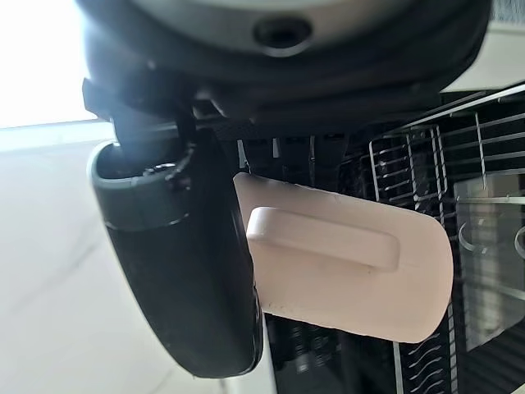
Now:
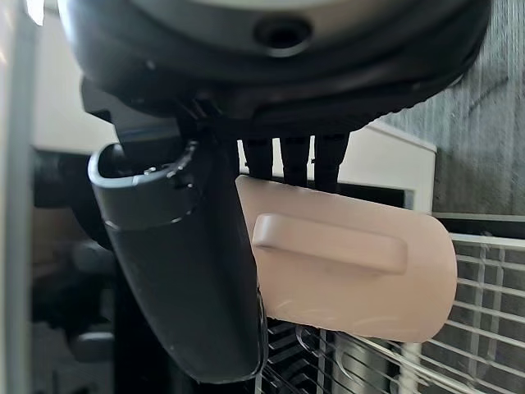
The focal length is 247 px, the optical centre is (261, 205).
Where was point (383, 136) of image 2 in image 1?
hidden
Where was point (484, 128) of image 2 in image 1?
out of view
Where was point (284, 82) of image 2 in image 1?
on the gripper
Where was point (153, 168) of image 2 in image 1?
on the gripper
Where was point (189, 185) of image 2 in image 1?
on the gripper
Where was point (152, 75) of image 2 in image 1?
on the gripper
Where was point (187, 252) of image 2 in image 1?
on the gripper
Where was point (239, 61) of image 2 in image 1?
on the gripper
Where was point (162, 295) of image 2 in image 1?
on the gripper
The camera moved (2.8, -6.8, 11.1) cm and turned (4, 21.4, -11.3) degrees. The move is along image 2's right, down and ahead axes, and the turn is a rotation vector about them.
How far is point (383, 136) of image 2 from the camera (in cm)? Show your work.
Same point in image 1: hidden, so can't triangulate
Depth ≈ 40.0 cm
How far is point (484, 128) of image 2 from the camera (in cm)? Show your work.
Same point in image 1: out of view, so can't triangulate
Depth ≈ 53.0 cm
